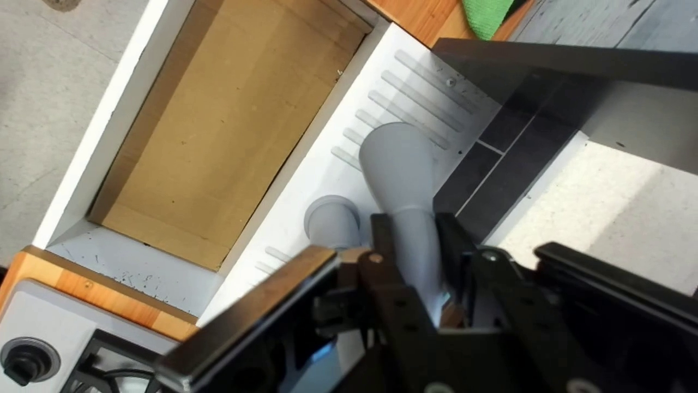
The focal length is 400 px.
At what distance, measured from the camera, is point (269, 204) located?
36.5cm

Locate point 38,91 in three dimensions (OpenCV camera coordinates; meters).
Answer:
(-0.641, -0.218, 0.828)

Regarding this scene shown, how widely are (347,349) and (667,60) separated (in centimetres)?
13.5

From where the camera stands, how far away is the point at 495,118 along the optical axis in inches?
13.27

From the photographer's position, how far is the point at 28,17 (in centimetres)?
78.0

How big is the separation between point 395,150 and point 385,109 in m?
0.147

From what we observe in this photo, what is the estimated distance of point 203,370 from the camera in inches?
3.14

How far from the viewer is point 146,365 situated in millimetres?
360

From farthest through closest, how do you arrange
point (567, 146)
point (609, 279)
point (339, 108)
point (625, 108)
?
point (339, 108) > point (567, 146) > point (625, 108) > point (609, 279)

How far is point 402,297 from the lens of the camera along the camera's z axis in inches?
3.91

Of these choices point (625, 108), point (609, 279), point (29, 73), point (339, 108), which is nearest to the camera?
point (609, 279)

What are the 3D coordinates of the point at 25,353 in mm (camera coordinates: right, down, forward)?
(-277, 135, 344)

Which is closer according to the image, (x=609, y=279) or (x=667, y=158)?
(x=609, y=279)

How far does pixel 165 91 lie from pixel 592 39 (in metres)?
0.353

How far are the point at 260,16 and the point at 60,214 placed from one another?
25.1cm

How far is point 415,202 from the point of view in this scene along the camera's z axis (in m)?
0.174

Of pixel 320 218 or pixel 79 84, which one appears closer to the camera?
pixel 320 218

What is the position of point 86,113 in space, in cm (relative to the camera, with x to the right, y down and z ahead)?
(-55.8, -17.8, 85.3)

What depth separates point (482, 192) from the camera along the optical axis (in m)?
0.296

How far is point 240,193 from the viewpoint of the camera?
1.440 ft

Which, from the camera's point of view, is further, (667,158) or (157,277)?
(157,277)

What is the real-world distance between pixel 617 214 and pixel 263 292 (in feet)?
4.373

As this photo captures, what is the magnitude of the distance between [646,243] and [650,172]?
0.793 ft
